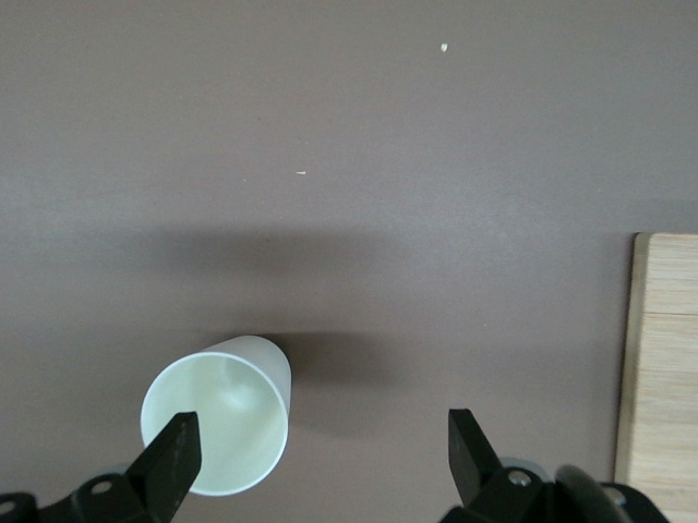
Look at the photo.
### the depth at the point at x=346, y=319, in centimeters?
~28.8 cm

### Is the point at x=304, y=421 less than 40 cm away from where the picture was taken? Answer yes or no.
yes

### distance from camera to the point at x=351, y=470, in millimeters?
~294 mm

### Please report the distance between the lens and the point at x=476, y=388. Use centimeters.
~28.8 cm

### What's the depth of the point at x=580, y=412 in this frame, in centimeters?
~28.7 cm

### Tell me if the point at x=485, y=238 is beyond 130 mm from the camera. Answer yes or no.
yes

